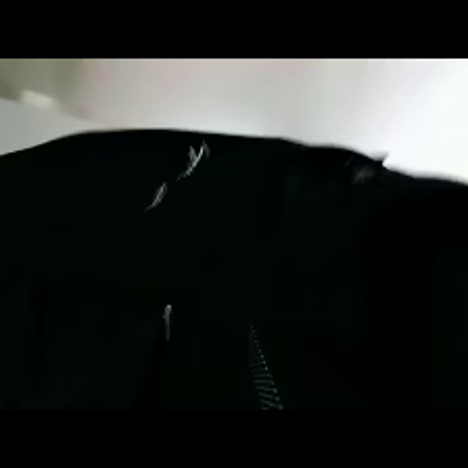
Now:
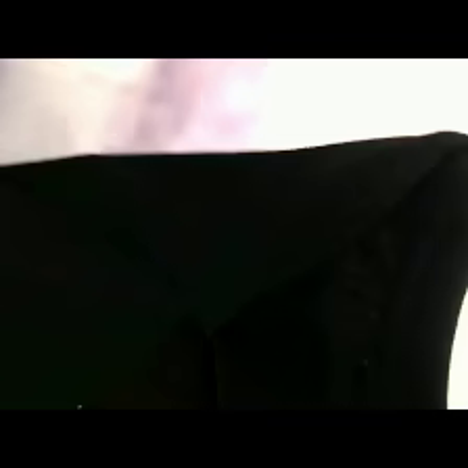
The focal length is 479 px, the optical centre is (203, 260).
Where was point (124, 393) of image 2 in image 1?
on the gripper
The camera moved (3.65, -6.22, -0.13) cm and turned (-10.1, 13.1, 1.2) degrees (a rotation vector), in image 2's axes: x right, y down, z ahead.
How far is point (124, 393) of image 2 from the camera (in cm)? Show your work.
In image 1: it moves with the camera, so can't triangulate
Depth by eye ≈ 10.6 cm
